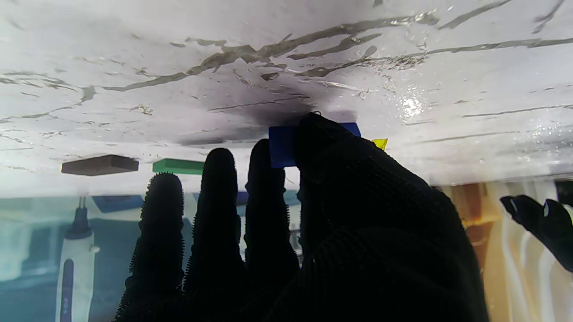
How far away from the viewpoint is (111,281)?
0.467 metres

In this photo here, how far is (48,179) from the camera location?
0.201 meters

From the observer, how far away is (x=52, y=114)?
3.39 inches

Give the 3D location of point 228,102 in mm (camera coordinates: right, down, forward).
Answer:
(-18, -21, 88)

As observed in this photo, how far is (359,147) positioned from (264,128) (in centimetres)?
4.6

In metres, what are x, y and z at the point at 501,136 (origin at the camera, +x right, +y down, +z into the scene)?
(0.159, -0.017, 0.173)

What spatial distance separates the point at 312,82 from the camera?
0.256ft

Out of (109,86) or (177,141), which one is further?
(177,141)

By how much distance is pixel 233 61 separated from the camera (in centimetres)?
6.4

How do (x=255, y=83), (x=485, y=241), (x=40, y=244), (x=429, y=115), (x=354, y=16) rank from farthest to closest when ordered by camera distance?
(x=485, y=241), (x=40, y=244), (x=429, y=115), (x=255, y=83), (x=354, y=16)

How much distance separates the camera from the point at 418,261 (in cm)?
4.3

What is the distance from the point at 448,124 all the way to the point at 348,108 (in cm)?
7.5

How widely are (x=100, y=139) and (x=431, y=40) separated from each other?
0.449 feet

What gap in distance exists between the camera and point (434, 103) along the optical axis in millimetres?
103

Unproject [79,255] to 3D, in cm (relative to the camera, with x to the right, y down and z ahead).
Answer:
(-37.5, 17.9, 45.6)

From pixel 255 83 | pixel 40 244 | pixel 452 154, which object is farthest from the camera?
pixel 40 244

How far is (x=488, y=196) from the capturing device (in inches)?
48.69

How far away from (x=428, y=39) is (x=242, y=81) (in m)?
0.051

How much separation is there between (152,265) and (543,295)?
1995 millimetres

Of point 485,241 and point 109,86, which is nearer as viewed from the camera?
point 109,86

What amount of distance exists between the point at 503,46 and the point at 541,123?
128 millimetres

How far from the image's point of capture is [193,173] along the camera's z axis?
188 millimetres

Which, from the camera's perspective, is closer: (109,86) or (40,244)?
(109,86)
